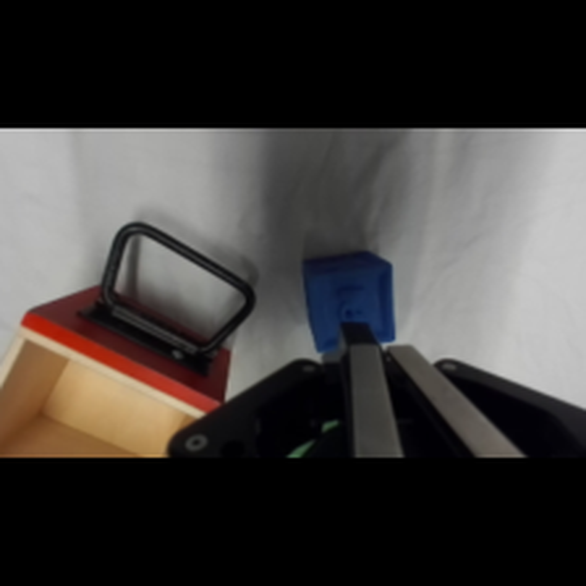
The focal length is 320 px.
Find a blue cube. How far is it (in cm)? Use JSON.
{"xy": [349, 299], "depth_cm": 21.0}
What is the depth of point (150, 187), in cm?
23.2
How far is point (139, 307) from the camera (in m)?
0.251
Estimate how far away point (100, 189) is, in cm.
23.1
